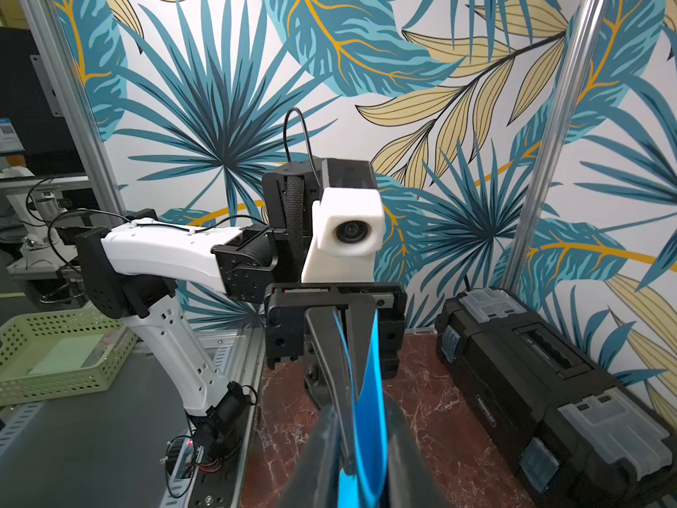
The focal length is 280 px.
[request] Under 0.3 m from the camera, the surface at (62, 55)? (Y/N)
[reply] N
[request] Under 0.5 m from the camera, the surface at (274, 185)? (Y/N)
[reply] Y
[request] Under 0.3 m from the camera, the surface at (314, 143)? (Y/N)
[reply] N
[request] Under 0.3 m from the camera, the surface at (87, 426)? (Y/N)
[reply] N
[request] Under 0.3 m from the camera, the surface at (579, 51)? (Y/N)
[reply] N
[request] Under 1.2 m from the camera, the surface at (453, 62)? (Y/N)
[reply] Y
